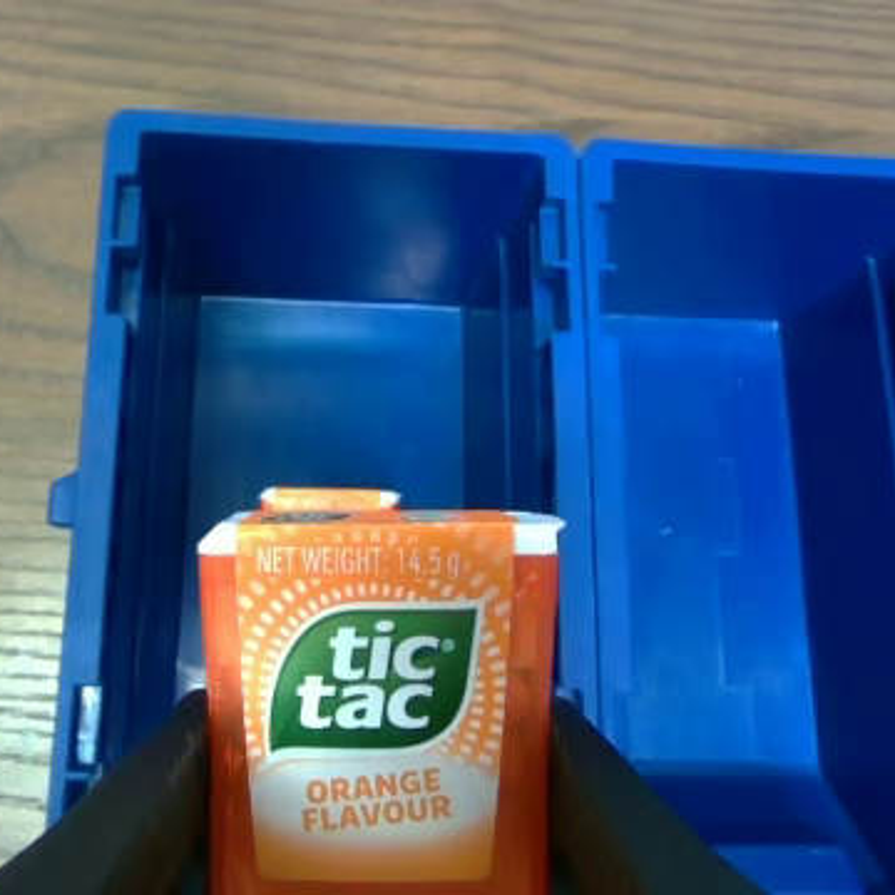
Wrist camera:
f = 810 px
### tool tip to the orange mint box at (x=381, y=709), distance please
1.9 centimeters.

